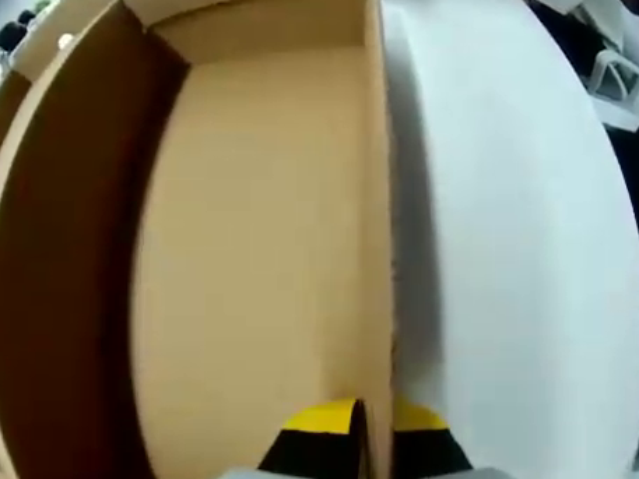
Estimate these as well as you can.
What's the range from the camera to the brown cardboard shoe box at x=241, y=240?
14.4cm
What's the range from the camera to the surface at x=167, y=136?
16.7cm
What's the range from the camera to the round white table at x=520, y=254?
12.4cm
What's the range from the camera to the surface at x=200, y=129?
16.6cm
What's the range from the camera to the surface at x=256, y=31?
15.8cm
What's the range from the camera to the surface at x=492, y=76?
15.7cm
